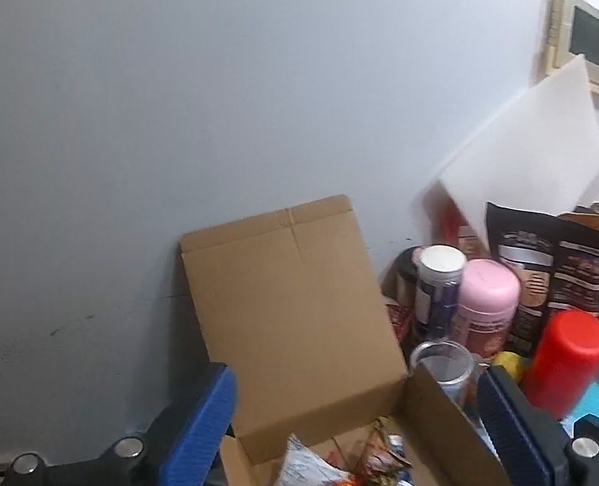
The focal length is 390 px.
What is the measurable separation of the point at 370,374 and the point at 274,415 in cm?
12.9

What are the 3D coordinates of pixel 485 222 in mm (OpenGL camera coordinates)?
(278, 34, -539)

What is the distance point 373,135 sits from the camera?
0.48m

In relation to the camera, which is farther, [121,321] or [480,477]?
[121,321]

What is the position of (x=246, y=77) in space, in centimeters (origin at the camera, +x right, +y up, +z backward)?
(-6.4, 18.6, -41.1)

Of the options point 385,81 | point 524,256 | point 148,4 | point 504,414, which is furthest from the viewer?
point 524,256

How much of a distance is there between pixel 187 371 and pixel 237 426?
194 mm

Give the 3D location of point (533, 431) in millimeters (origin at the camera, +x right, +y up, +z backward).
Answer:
(53, -44, -71)

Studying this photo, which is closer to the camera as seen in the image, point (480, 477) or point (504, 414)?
point (504, 414)

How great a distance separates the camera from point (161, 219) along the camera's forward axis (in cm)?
46.2

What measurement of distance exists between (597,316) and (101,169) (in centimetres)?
69.9

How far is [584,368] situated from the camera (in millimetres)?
382

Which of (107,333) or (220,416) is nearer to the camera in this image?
(220,416)

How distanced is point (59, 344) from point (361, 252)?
464 mm

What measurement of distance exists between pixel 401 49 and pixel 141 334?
20.55 inches

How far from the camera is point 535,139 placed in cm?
52.2

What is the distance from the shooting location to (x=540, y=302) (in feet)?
1.64

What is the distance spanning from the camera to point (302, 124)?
454 mm

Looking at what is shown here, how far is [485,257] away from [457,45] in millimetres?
332

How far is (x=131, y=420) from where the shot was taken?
598mm

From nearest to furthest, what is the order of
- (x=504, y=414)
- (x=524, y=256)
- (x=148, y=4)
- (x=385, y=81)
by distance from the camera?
(x=504, y=414), (x=148, y=4), (x=385, y=81), (x=524, y=256)

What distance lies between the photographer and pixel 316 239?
0.49m

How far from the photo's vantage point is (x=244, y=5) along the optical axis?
36.9cm
